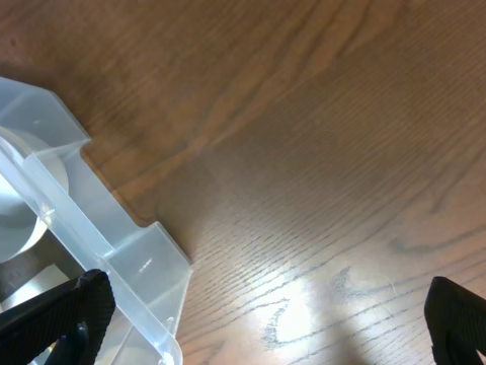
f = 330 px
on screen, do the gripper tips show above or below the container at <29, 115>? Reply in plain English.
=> In the picture, the gripper tips are below the container at <29, 115>.
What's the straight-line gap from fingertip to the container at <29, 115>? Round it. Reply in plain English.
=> The straight-line distance between the gripper tips and the container at <29, 115> is 11 inches.
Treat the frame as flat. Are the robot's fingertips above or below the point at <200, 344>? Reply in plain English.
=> The robot's fingertips appear above the point at <200, 344> in the frame.
